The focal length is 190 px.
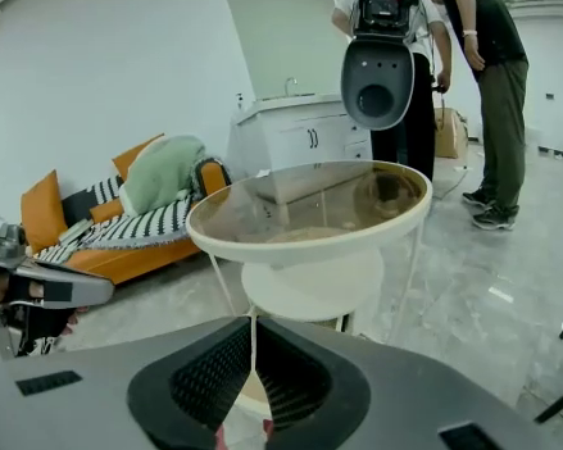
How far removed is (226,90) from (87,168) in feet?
3.879

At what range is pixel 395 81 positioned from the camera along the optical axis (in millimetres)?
696

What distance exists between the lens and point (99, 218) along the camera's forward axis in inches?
34.96

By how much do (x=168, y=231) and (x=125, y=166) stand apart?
719mm

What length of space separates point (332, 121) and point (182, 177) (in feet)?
3.530

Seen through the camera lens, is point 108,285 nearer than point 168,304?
Yes

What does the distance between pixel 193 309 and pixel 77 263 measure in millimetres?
578

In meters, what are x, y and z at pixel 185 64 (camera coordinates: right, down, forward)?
(-0.661, -1.180, 1.044)

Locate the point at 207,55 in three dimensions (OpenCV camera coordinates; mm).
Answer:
(-518, -1289, 1098)

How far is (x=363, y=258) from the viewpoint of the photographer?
57.1cm

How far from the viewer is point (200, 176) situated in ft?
2.639

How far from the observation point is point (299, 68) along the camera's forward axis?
5.427 ft

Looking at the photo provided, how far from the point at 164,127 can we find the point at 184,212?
0.811 meters

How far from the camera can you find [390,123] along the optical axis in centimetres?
72.2

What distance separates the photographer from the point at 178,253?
82.6 centimetres

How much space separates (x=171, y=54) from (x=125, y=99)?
474mm

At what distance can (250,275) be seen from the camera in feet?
1.954

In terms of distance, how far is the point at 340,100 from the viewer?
123.8 cm

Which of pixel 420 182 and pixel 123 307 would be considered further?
pixel 123 307

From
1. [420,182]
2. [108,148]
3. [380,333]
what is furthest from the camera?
[108,148]

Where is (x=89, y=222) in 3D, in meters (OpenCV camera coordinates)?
(-1.201, -0.014, 0.860)

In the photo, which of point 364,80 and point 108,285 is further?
point 364,80

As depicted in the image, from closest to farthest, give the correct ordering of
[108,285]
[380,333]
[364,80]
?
1. [108,285]
2. [380,333]
3. [364,80]
